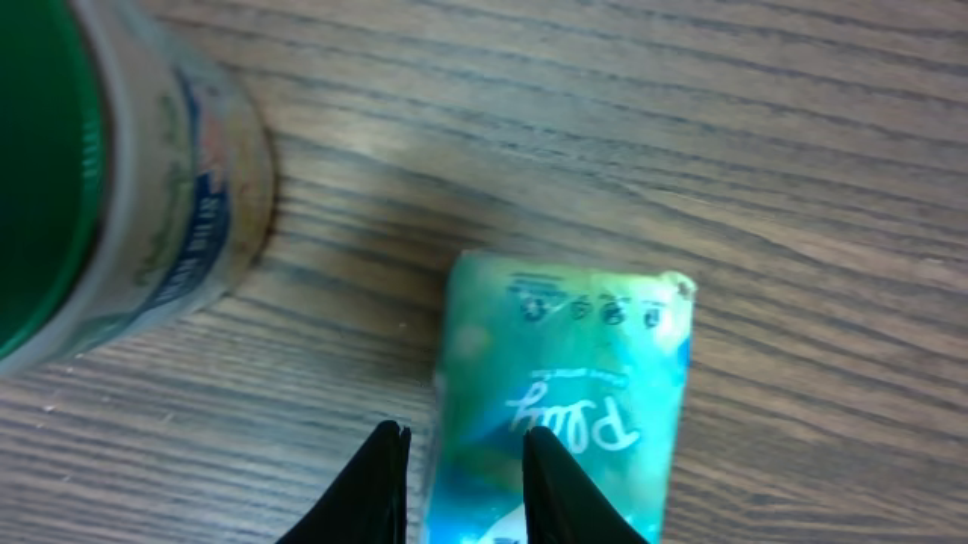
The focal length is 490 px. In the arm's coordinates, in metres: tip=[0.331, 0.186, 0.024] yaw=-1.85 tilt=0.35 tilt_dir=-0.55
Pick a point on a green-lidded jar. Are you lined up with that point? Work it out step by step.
Green-lidded jar: pixel (136, 186)
Going straight down, the gripper lands at: (477, 445)
Offset right in the image ~ -0.046 m
Offset up in the image ~ 0.048 m
Image right, in the arm's axes = (cos(yaw), sin(yaw)) = (cos(-1.85), sin(-1.85)) = (-0.276, -0.961)
Image up, in the arm's axes = (-sin(yaw), cos(yaw)) = (0.961, -0.276)
Move = offset right * image right + offset up * image up = -0.046 * (-0.276, -0.961) + 0.048 * (0.961, -0.276) = (0.059, 0.031) m
New position = tip + move = (0.331, 0.186) + (0.059, 0.031) = (0.390, 0.217) m
Distance to move = sqrt(0.059**2 + 0.031**2) = 0.067 m
Lined up (within 0.02 m)? 0.067 >= 0.02, so no
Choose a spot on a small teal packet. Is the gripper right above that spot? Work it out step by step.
Small teal packet: pixel (566, 348)
Going straight down, the gripper lands at: (477, 445)
Offset right in the image ~ 0.017 m
Offset up in the image ~ 0.020 m
Image right, in the arm's axes = (cos(yaw), sin(yaw)) = (cos(-1.85), sin(-1.85)) = (-0.276, -0.961)
Image up, in the arm's axes = (-sin(yaw), cos(yaw)) = (0.961, -0.276)
Move = offset right * image right + offset up * image up = 0.017 * (-0.276, -0.961) + 0.020 * (0.961, -0.276) = (0.015, -0.022) m
New position = tip + move = (0.331, 0.186) + (0.015, -0.022) = (0.346, 0.164) m
Distance to move = sqrt(0.015**2 + (-0.022)**2) = 0.027 m
Lined up (within 0.02 m)? 0.027 >= 0.02, so no
